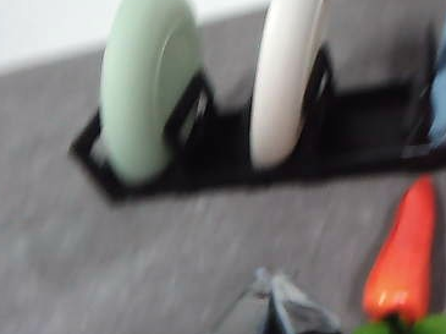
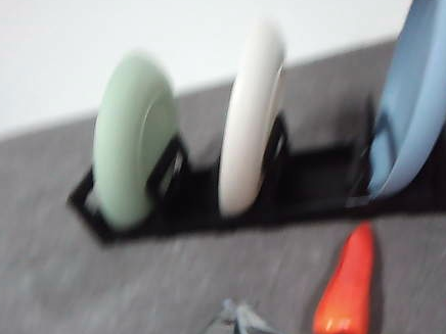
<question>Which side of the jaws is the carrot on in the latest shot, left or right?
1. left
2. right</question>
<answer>2. right</answer>
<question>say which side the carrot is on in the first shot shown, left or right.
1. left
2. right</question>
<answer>2. right</answer>
